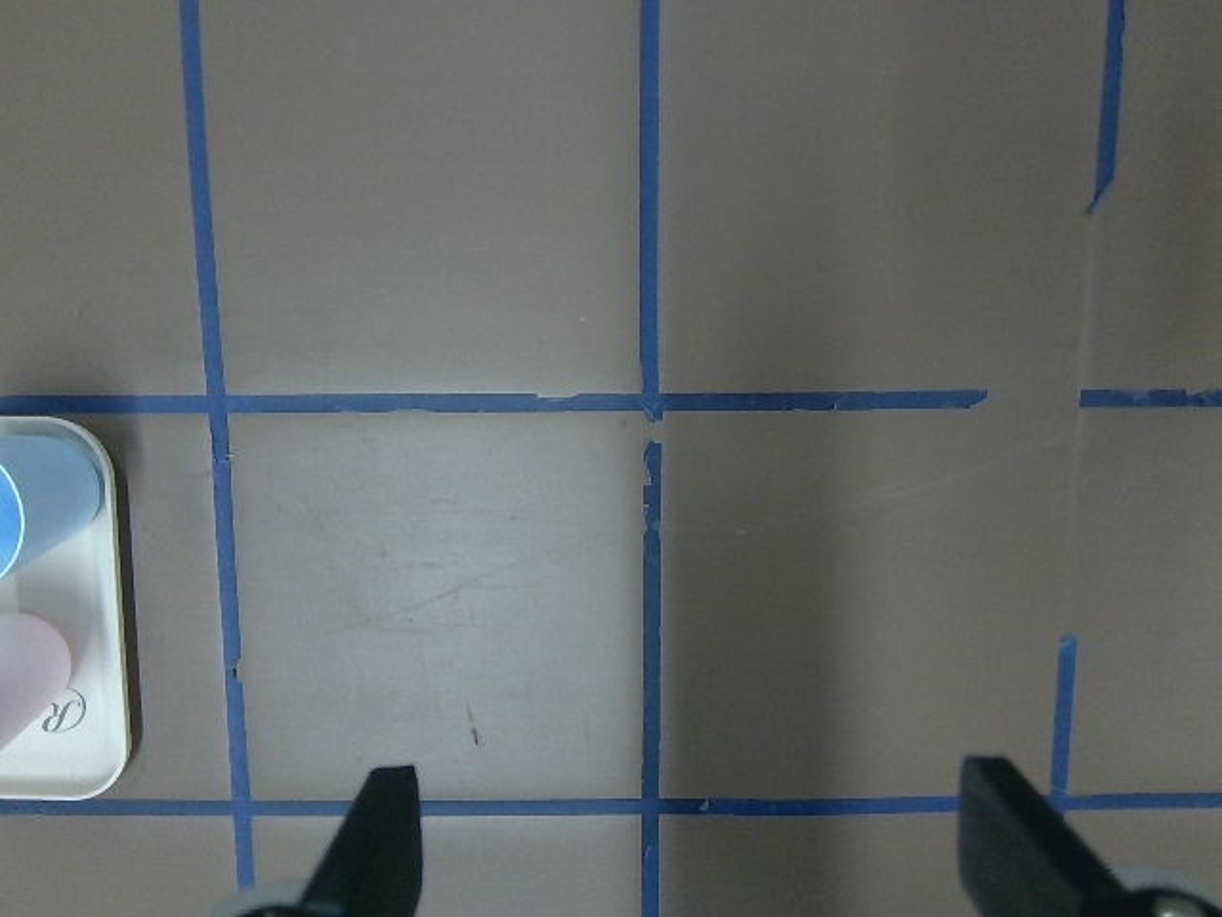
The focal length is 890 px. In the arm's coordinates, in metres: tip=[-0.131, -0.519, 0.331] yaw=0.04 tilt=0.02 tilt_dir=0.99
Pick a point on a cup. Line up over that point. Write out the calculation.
Cup: pixel (48, 476)
Going straight down, the gripper lands at: (636, 504)
Gap right in the picture ≈ -0.297 m
Gap up in the picture ≈ 0.029 m
Picture right, in the arm's axes = (cos(yaw), sin(yaw)) = (cos(0.04), sin(0.04)) = (0.999, 0.040)
Picture up, in the arm's axes = (-sin(yaw), cos(yaw)) = (-0.040, 0.999)
Move = gap right * picture right + gap up * picture up = -0.297 * (0.999, 0.040) + 0.029 * (-0.040, 0.999) = (-0.298, 0.017) m
Goal = tip + move = (-0.131, -0.519) + (-0.298, 0.017) = (-0.429, -0.502) m
Length of the move = sqrt((-0.298)^2 + 0.017^2) = 0.298 m
Already lined up (within 0.02 m)? 0.298 >= 0.02, so no
